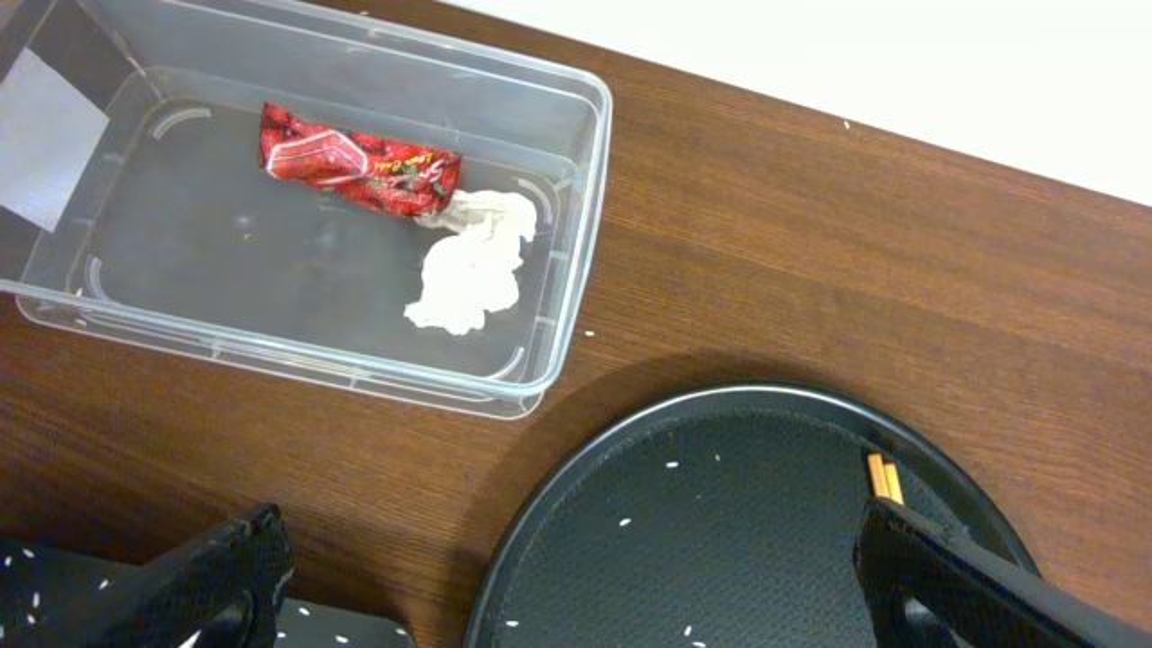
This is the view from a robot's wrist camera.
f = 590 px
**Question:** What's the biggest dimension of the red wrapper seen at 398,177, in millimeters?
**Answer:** approximately 132 mm

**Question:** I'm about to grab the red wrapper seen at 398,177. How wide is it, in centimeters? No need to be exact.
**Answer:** approximately 4 cm

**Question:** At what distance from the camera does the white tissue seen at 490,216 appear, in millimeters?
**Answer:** approximately 372 mm

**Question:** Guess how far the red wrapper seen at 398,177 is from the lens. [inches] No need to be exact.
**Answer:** approximately 15 in

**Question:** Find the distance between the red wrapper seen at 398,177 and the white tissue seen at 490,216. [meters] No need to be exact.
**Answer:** approximately 0.07 m

